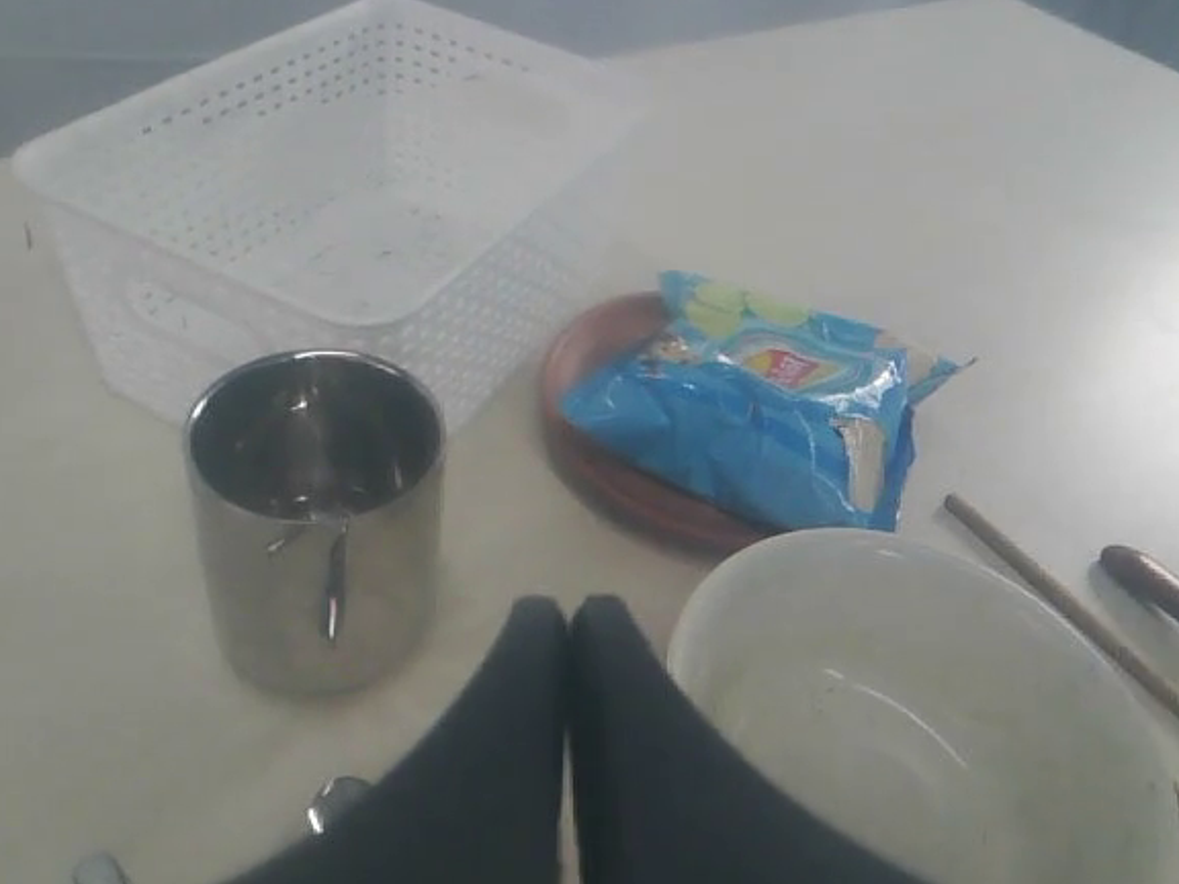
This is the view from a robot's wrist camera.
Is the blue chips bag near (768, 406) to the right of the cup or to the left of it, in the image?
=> Right
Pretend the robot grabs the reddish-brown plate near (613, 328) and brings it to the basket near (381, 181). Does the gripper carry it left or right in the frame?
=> Left
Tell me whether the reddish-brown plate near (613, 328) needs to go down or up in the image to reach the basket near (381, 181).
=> Up
